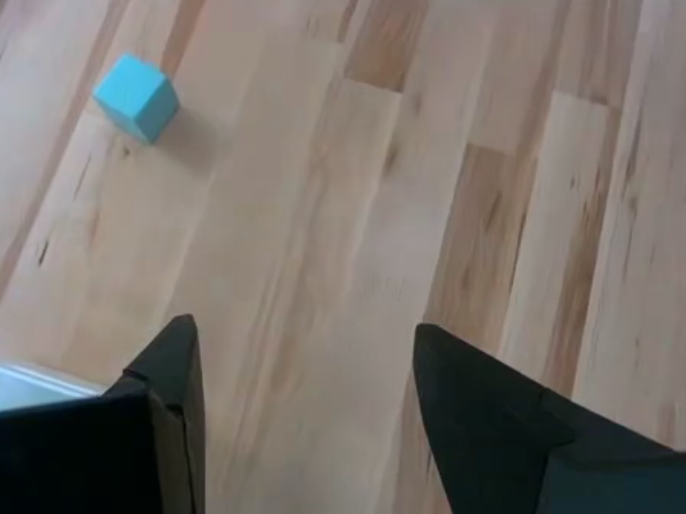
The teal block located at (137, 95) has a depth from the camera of 0.252m.
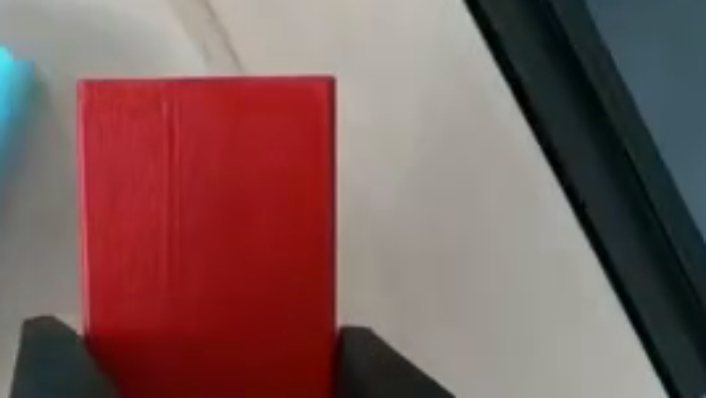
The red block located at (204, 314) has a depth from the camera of 0.096m.
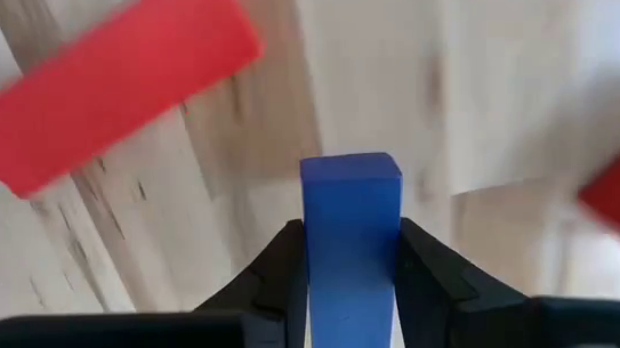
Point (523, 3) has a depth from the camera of 0.116m.
